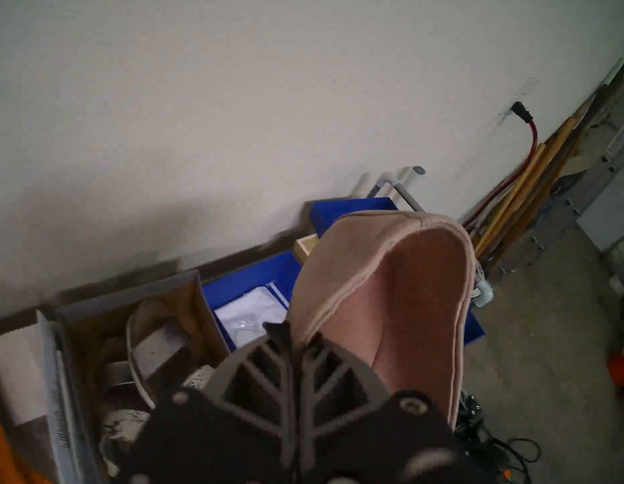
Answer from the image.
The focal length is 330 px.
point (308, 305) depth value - 4.9 inches
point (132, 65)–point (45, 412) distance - 14.3 inches
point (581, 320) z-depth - 97.9 inches
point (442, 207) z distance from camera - 48.1 inches
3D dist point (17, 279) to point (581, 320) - 136.5 inches
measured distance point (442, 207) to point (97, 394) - 47.0 inches
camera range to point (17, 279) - 12.9 inches
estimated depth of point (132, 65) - 9.2 inches
